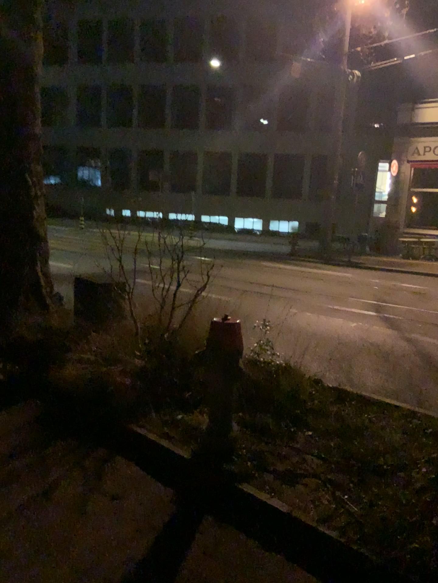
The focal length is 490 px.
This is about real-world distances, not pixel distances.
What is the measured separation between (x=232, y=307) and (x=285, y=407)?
1094 millimetres

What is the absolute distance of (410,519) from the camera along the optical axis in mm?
2111

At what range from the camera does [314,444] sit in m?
2.87

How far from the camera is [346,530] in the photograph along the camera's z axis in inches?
85.0

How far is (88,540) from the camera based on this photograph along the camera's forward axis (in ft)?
7.10

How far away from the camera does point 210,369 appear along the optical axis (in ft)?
9.07

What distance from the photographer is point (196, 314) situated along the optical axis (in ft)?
13.3

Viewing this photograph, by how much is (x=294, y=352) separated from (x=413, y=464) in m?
1.51

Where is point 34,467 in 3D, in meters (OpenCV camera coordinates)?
(-1.04, 1.02, 2.74)

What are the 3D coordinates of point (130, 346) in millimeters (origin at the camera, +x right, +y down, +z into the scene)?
(-714, 496, 3943)

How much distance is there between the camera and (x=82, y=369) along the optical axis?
3586 millimetres

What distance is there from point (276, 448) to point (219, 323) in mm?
817

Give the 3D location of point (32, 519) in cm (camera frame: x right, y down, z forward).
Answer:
(-88, 110, 229)

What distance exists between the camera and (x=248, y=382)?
3.50 metres

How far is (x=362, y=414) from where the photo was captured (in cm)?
320
